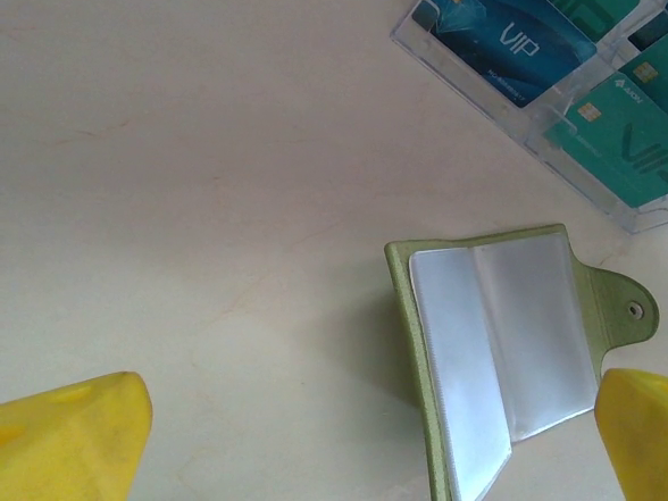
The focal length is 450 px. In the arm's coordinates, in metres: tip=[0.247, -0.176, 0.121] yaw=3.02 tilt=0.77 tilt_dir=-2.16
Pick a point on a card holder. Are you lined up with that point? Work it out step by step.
Card holder: pixel (514, 324)
Where the gripper would land if lowered straight down: (271, 362)
Gap right in the image ~ 0.125 m
Gap up in the image ~ 0.015 m
Image right, in the arm's axes = (cos(yaw), sin(yaw)) = (cos(3.02), sin(3.02)) = (-0.993, 0.121)
Image up, in the arm's axes = (-sin(yaw), cos(yaw)) = (-0.121, -0.993)
Move = gap right * image right + gap up * image up = 0.125 * (-0.993, 0.121) + 0.015 * (-0.121, -0.993) = (-0.126, 0.000) m
Goal = tip + move = (0.247, -0.176) + (-0.126, 0.000) = (0.121, -0.176) m
Distance to move = sqrt((-0.126)**2 + 0.000**2) = 0.126 m
Lined up (within 0.02 m)? 0.126 >= 0.02, so no
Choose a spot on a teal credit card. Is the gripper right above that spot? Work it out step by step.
Teal credit card: pixel (619, 136)
Where the gripper would land if lowered straight down: (271, 362)
Gap right in the image ~ 0.194 m
Gap up in the image ~ 0.121 m
Image right, in the arm's axes = (cos(yaw), sin(yaw)) = (cos(3.02), sin(3.02)) = (-0.993, 0.121)
Image up, in the arm's axes = (-sin(yaw), cos(yaw)) = (-0.121, -0.993)
Move = gap right * image right + gap up * image up = 0.194 * (-0.993, 0.121) + 0.121 * (-0.121, -0.993) = (-0.207, -0.097) m
Goal = tip + move = (0.247, -0.176) + (-0.207, -0.097) = (0.040, -0.273) m
Distance to move = sqrt((-0.207)**2 + (-0.097)**2) = 0.229 m
Lined up (within 0.02 m)? 0.229 >= 0.02, so no
